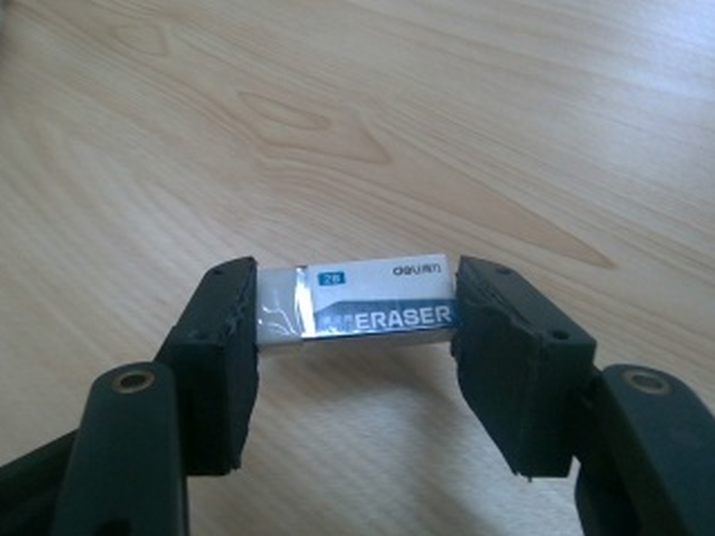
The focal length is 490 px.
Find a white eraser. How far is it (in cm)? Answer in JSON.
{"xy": [385, 295], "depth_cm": 9.2}
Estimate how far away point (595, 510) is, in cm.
6.5
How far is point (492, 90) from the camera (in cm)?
17.1
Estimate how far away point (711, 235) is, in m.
0.140
